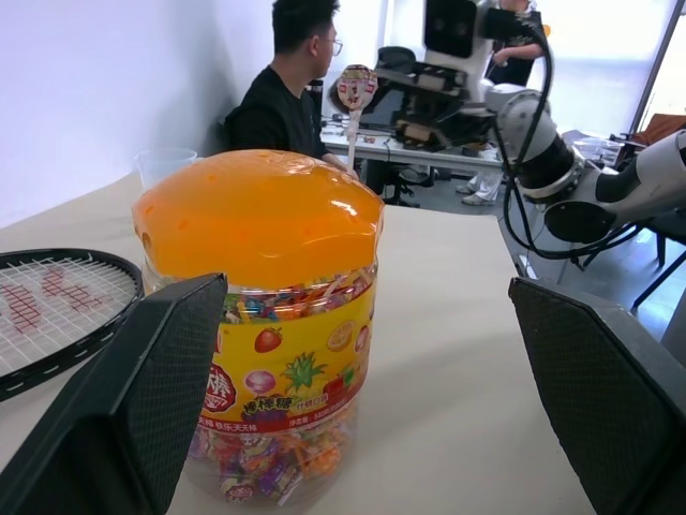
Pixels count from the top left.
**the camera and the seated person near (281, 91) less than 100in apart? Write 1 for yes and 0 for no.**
1

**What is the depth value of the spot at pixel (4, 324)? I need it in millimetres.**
It's about 394mm away.

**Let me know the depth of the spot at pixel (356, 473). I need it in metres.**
Its depth is about 0.287m.

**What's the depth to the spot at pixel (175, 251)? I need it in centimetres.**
The depth is 17.7cm.

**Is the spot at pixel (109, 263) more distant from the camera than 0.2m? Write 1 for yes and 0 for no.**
1

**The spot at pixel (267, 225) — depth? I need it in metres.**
Maybe 0.178m.

